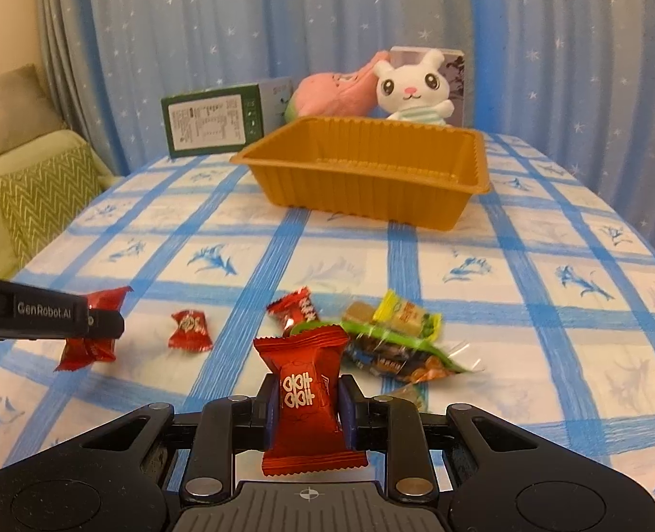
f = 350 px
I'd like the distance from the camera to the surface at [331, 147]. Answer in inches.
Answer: 20.8 inches
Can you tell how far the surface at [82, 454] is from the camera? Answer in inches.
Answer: 2.1 inches
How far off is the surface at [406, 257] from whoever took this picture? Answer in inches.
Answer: 12.7 inches
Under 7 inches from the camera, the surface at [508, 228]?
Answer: no
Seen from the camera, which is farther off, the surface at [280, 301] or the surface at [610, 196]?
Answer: the surface at [610, 196]
